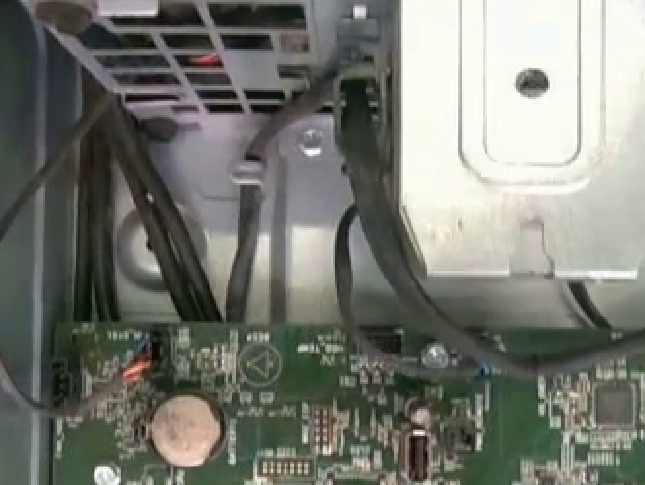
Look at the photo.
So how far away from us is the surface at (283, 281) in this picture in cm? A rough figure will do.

24

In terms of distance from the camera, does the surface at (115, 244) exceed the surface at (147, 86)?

Yes

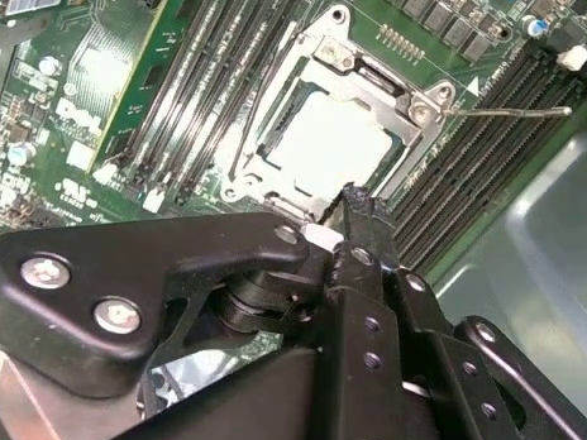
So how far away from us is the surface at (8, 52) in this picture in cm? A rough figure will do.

22

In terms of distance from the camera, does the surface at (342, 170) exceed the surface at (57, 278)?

Yes

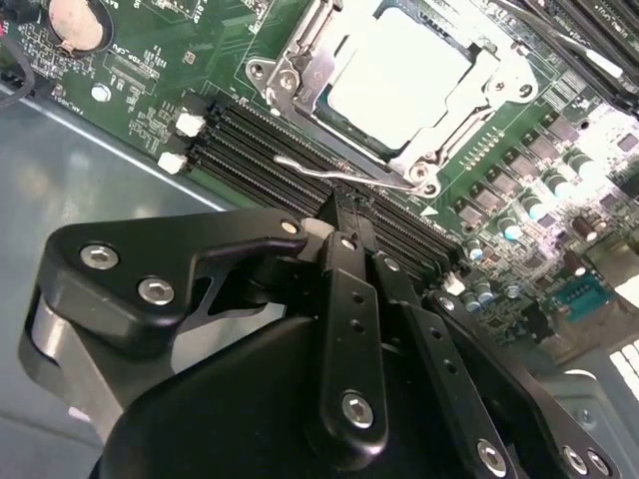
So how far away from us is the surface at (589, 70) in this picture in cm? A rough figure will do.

15

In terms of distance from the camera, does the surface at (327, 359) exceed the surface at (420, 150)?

No

